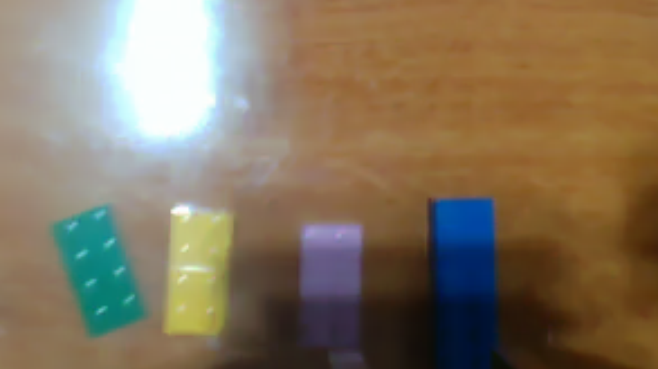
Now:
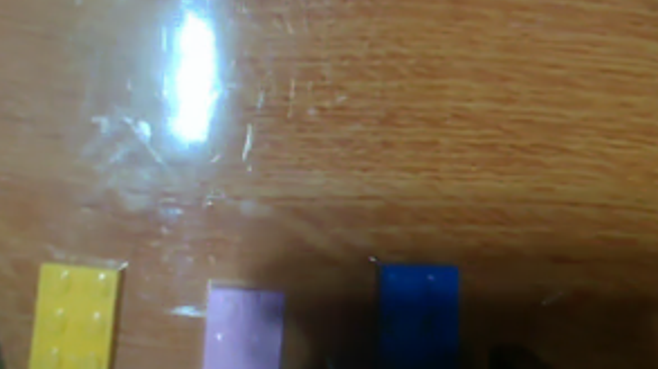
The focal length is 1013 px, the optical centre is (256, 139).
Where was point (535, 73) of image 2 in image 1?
[545, 45]
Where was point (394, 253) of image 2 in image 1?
[442, 190]
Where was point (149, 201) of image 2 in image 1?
[250, 160]
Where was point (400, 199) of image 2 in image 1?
[445, 148]
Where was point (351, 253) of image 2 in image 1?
[409, 192]
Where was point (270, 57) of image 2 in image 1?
[339, 42]
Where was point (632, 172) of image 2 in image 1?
[623, 118]
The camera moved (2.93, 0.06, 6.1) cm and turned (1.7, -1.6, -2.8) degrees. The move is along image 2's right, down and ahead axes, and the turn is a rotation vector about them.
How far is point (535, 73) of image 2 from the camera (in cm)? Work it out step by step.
Same point in image 1: (545, 45)
Lens distortion: small
With the camera's turn undone = (545, 45) rotated by (-1.7, 1.6, 2.8) degrees = (579, 90)
Disparity in x = 579 - 535 = 44 px
Pixels from centre = 579 - 256 = 323 px
Depth = (focal length × move right - pixels from centre × move ahead) / disparity = (1013 × 2.93 - 323 × 6.1) / 44 = (2968.09 - 1970.3) / 44 = 997.79 / 44 = 22.7 cm
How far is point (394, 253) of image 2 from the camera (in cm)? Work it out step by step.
Same point in image 1: (442, 190)
Lens distortion: small
With the camera's turn undone = (442, 190) rotated by (-1.7, 1.6, 2.8) degrees = (468, 230)
Disparity in x = 468 - 394 = 74 px
Pixels from centre = 468 - 256 = 212 px
Depth = (focal length × move right - pixels from centre × move ahead) / disparity = (1013 × 2.93 - 212 × 6.1) / 74 = (2968.09 - 1293.2) / 74 = 1674.89 / 74 = 22.6 cm
